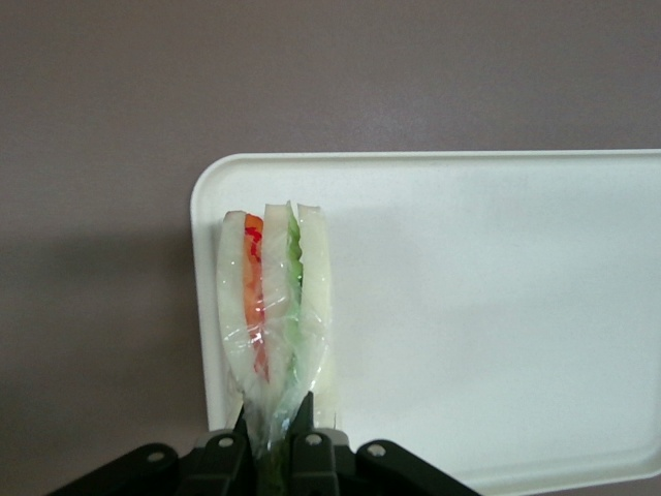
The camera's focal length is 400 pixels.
Compute the norm of the vector from the point at (32, 226) to the wrapped sandwich seen at (274, 309).
20.3 centimetres.
What distance separates the wrapped sandwich seen at (274, 309) from the camera?
14.5 centimetres.
Is it the point at (32, 226) or the point at (326, 254) that's closer to the camera?
The point at (326, 254).
